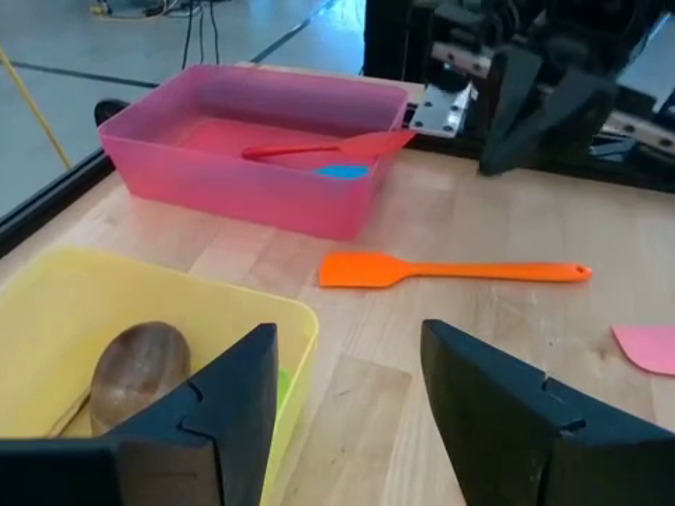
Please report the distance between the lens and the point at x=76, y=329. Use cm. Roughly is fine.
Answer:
About 29 cm.
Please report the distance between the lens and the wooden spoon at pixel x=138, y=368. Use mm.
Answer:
About 256 mm.
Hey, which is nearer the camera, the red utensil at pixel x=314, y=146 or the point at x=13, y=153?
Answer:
The red utensil at pixel x=314, y=146.
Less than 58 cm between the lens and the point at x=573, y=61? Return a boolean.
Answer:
True
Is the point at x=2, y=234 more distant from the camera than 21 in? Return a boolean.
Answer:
False
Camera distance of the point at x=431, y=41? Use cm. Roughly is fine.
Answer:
About 32 cm.
